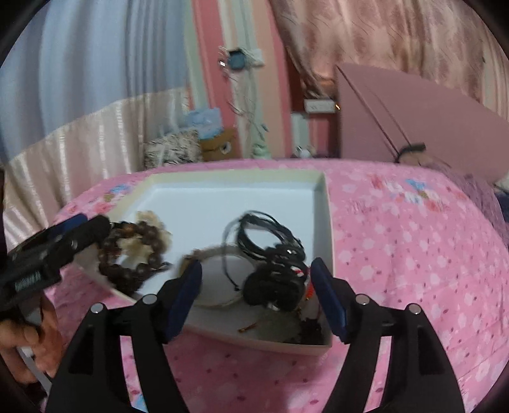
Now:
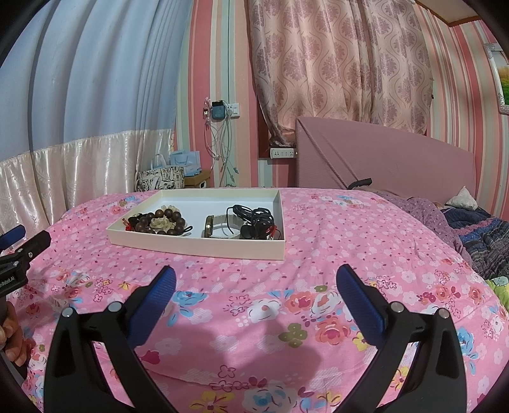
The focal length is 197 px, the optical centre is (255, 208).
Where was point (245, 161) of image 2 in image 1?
[275, 117]
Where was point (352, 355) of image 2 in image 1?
out of view
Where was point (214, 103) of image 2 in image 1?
[231, 52]
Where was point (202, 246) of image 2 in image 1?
hidden
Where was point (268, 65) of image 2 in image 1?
[293, 3]
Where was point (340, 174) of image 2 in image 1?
[391, 136]
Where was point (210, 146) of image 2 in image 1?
[232, 101]
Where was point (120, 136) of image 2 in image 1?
[110, 109]
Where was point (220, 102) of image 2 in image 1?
[237, 50]
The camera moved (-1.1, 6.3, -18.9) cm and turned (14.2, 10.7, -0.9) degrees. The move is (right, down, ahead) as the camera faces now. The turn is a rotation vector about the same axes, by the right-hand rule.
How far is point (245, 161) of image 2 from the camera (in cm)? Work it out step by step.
Match in image 1: (275, 117)
Lens distortion: too large to triangulate
Depth: about 120.3 cm
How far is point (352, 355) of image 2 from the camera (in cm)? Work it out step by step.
Match in image 1: out of view, so can't triangulate
Depth: about 12.2 cm
